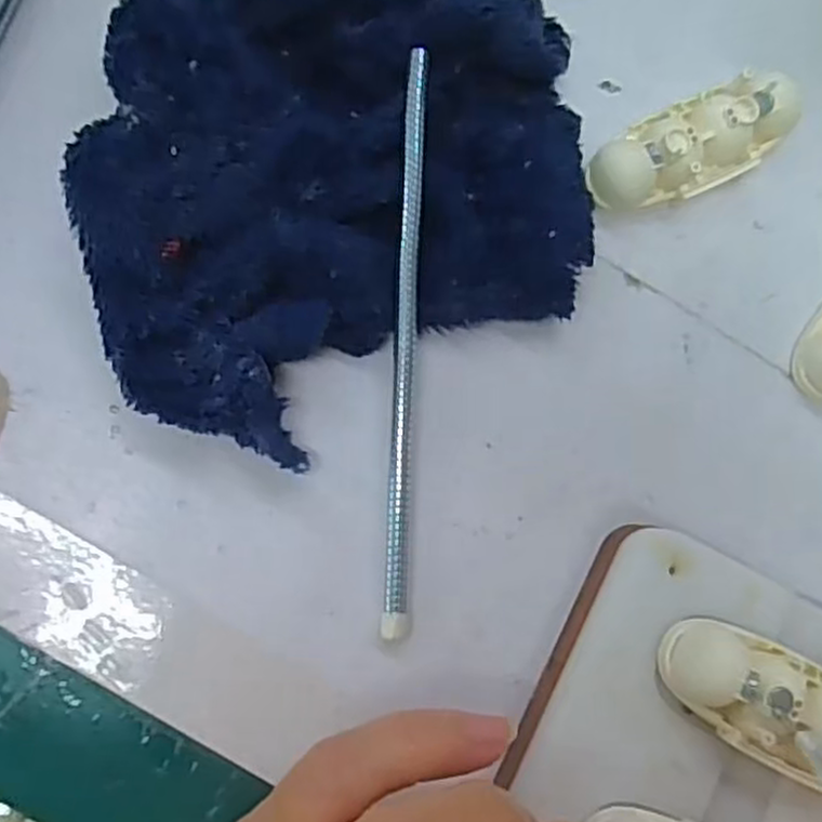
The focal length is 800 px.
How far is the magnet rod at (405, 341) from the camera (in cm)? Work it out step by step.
Edge pixels: (412, 50), (394, 640)
True size ≈ 14.6 cm
Size in the image = √((412 - 394)² + (640 - 50)²) = 590 px
Depth = focal length × true size / size in the image = 800 × 14.6 / 590 = 19.8 cm
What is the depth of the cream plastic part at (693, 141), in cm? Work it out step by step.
Edge pixels: (590, 192), (800, 95)
True size ≈ 6.2 cm
Size in the image = √((800 - 590)² + (192 - 95)²) = 231 px
Depth = focal length × true size / size in the image = 800 × 6.2 / 231 = 21.5 cm
